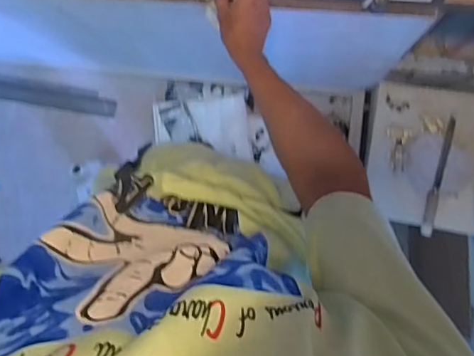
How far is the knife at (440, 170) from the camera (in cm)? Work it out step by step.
Edge pixels: (451, 116), (424, 236)
Physical span parallel to the image plane ≈ 31.8 cm
Span in pixels = √((451 - 424)² + (236 - 116)²) = 123 px
Focal length ≈ 450 px
Distance = focal length × physical span / span in pixels = 450 × 31.8 / 123 = 116.3 cm
